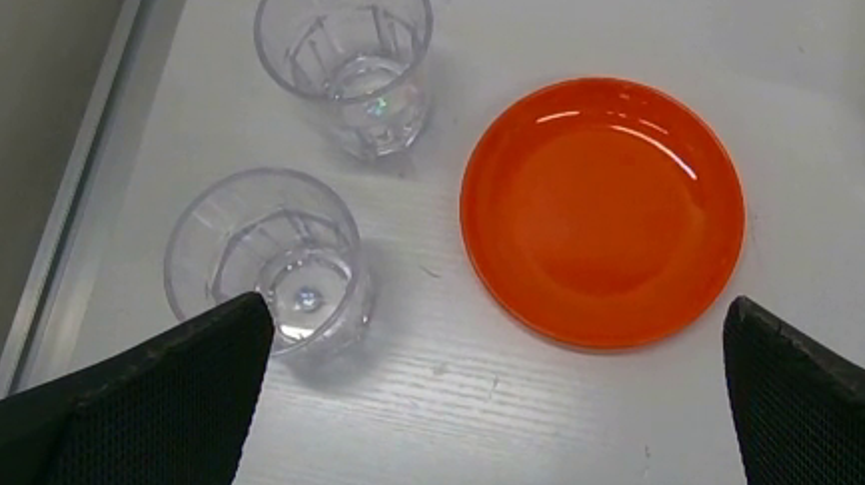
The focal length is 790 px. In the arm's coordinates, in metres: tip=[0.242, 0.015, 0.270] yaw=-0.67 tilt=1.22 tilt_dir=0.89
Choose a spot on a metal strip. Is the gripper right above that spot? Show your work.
Metal strip: pixel (110, 70)
Going straight down, the gripper lands at: (497, 423)
Gap right in the image: about -0.232 m
Gap up in the image: about 0.200 m
Image right, in the arm's axes = (cos(yaw), sin(yaw)) = (cos(-0.67), sin(-0.67)) = (0.784, -0.621)
Image up, in the arm's axes = (-sin(yaw), cos(yaw)) = (0.621, 0.784)
Move = gap right * image right + gap up * image up = -0.232 * (0.784, -0.621) + 0.200 * (0.621, 0.784) = (-0.058, 0.301) m
New position = tip + move = (0.242, 0.015) + (-0.058, 0.301) = (0.184, 0.316) m
Length of the move = sqrt((-0.058)^2 + 0.301^2) = 0.307 m
Lined up (within 0.02 m)? 0.307 >= 0.02, so no
